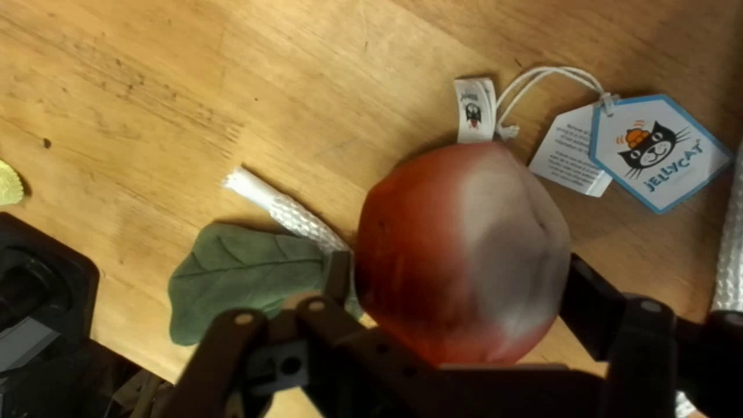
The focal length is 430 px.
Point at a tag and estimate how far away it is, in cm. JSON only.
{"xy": [656, 150], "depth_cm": 15.8}
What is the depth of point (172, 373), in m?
0.309
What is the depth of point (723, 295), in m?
0.172
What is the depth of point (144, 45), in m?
0.192
